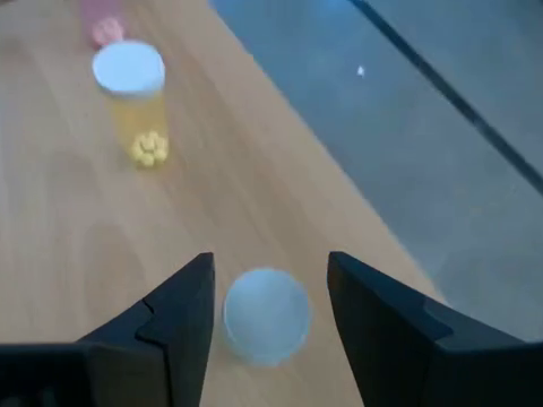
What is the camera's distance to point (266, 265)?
0.174 metres

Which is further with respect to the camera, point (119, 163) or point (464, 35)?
point (464, 35)

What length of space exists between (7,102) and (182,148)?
0.099 m

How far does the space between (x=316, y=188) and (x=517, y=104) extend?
1.846m

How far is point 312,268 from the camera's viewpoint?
17.8 cm

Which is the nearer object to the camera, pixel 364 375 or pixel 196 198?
pixel 364 375

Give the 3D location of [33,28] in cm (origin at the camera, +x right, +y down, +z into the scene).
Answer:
(-14.3, -10.5, 20.8)

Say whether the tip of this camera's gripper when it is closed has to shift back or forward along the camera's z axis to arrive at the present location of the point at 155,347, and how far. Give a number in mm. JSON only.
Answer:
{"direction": "back", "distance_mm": 54}

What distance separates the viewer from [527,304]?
1284 millimetres

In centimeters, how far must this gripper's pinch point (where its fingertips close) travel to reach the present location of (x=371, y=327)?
3.6

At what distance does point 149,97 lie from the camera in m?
0.136

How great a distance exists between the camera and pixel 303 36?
1627mm

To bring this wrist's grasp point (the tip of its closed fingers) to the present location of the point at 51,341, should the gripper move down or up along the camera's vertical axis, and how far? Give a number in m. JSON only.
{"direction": "down", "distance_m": 0.041}

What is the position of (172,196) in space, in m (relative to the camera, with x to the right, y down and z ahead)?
(-0.050, -0.004, 0.180)

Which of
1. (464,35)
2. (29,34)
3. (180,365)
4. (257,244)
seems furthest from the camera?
(464,35)

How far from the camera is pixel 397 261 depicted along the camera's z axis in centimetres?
18.7

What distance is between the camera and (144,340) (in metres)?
0.057

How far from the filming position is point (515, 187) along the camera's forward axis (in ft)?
4.854

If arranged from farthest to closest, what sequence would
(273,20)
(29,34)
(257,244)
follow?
(273,20) > (29,34) > (257,244)

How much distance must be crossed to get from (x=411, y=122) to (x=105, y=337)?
161.8 centimetres

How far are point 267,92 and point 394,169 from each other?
1.289 m

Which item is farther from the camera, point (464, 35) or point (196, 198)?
point (464, 35)

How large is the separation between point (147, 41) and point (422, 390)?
0.226m

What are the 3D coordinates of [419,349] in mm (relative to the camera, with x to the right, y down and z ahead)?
(25, 25, 64)

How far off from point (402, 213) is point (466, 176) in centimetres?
33.0

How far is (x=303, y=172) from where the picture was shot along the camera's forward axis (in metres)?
0.199

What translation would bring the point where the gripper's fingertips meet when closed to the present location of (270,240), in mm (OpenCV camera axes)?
(-2, -1, 70)
